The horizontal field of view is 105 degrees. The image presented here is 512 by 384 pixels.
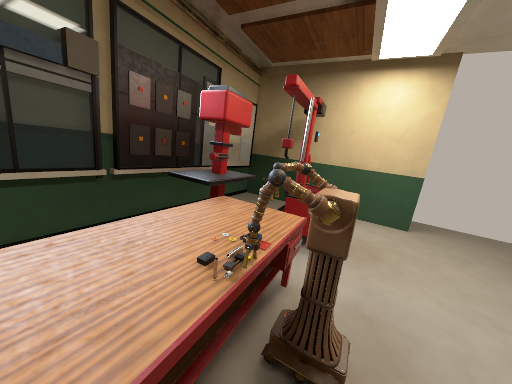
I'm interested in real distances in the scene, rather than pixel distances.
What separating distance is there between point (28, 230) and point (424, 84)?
23.547 feet

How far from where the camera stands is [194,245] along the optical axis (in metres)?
1.286

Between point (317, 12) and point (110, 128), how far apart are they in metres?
3.784

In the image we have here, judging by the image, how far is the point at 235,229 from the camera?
5.292 ft

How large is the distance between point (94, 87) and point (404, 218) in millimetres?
6315

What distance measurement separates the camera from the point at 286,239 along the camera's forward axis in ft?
5.152

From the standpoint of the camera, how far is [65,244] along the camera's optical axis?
111.9cm

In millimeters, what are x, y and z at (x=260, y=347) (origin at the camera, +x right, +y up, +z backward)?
(35, -1196, -1526)

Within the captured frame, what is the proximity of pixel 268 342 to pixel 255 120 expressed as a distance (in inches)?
223.05

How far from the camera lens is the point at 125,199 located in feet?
10.664

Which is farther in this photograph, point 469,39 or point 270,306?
point 469,39

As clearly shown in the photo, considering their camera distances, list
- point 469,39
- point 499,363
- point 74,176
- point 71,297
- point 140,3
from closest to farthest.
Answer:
point 71,297
point 499,363
point 74,176
point 140,3
point 469,39

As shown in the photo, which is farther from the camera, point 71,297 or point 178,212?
point 178,212

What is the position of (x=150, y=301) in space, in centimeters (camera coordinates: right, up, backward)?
(-43.1, -44.7, -81.0)

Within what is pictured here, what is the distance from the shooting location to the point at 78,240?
1.174 metres

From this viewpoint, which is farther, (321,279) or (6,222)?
(6,222)

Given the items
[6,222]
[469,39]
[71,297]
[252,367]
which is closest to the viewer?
[71,297]

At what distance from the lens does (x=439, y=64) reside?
4140 millimetres

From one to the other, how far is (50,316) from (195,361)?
0.755m

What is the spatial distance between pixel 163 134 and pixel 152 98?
1.873 feet

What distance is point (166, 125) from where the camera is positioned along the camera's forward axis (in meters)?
3.501

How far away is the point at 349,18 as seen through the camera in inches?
130.64

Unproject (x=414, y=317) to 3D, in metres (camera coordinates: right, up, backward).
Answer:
(1.629, -1.290, -2.040)
